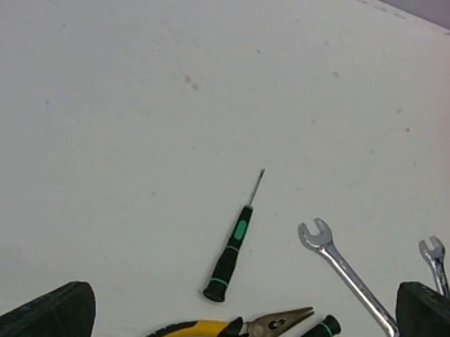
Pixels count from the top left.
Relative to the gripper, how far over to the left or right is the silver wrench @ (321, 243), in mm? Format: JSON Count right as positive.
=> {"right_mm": 62}
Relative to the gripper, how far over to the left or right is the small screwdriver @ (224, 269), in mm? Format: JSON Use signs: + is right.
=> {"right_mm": -27}
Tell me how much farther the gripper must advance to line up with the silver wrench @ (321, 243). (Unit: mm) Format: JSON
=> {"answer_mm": 222}
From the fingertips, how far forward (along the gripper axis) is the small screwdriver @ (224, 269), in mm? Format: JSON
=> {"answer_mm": 172}
